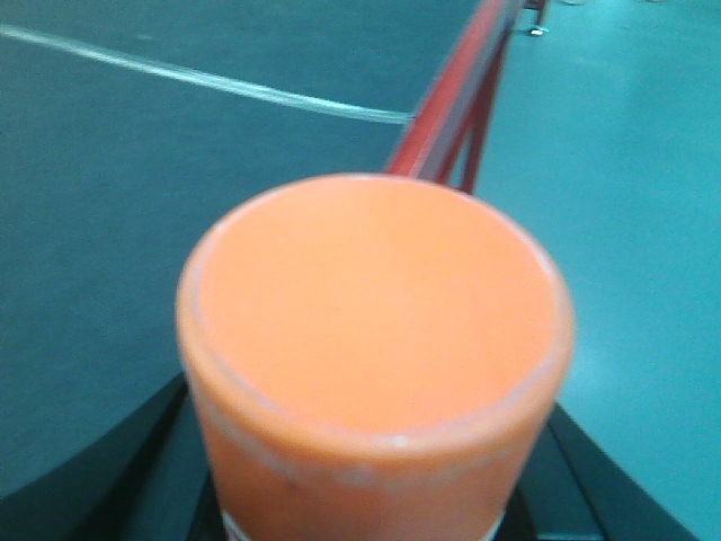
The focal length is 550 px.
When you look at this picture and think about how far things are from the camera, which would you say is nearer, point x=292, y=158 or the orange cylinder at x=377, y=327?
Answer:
orange cylinder at x=377, y=327
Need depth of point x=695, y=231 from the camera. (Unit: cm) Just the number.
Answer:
173.5
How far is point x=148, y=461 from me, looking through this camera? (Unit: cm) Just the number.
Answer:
8.4
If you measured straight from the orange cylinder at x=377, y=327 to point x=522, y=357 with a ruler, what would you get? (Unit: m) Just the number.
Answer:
0.019
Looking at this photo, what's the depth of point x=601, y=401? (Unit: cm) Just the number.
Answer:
140.7
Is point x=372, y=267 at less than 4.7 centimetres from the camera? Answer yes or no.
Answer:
no
